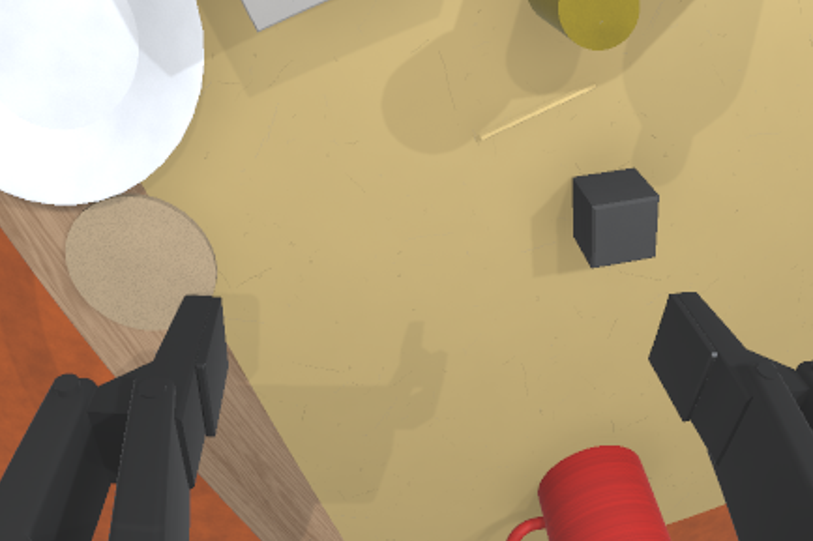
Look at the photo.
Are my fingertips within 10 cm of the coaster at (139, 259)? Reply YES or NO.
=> NO
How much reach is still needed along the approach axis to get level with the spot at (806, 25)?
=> Approx. 19.3 cm
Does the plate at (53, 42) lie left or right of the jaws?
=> Left
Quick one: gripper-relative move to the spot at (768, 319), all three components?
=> 27.4 cm to the right, 14.8 cm down, 19.5 cm forward
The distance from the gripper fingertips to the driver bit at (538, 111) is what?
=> Approx. 20.9 cm
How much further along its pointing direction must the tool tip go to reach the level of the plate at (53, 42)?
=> Approx. 19.9 cm
